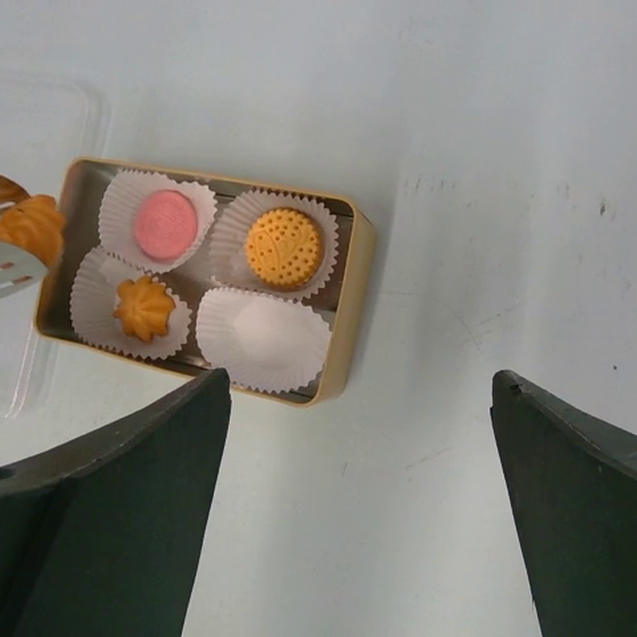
**For a two-finger grasp, how wide is the round orange cookie near [284, 252]?**
1.9in

**How wide do my fingers need to spread to hold the pink cookie near [166, 219]?**
1.8in

**what depth is the round orange cookie near [284, 252] at**
12.4in

